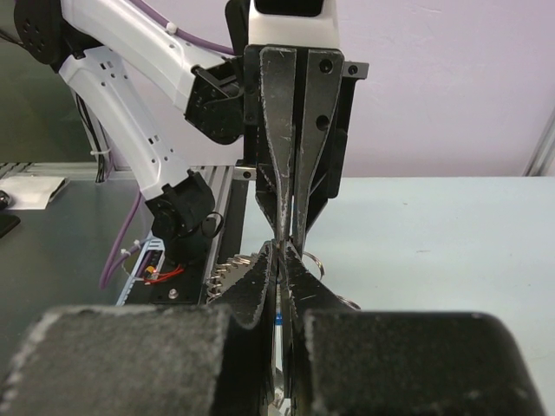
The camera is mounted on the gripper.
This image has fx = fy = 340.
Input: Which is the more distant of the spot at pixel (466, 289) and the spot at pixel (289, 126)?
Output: That would be the spot at pixel (466, 289).
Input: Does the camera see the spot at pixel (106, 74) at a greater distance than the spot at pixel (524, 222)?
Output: No.
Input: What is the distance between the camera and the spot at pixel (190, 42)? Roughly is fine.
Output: About 0.35 metres from the camera.
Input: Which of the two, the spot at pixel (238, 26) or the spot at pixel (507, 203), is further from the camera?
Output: The spot at pixel (507, 203) is the more distant one.
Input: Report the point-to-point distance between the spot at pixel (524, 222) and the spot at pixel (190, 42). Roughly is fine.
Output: Around 0.66 metres.
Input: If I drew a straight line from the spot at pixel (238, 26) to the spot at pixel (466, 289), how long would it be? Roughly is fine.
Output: approx 0.48 metres
